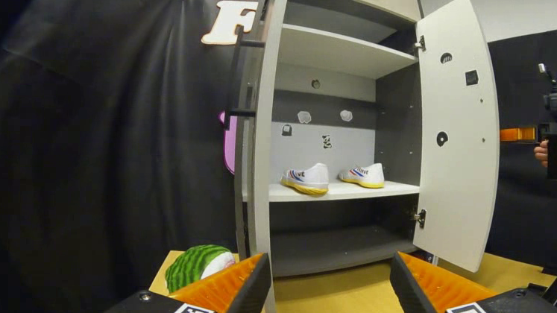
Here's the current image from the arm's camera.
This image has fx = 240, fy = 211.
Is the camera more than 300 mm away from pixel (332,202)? yes
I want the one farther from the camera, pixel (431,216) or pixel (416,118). pixel (416,118)
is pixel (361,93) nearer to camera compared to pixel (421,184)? no
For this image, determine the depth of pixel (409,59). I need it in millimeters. 571 mm
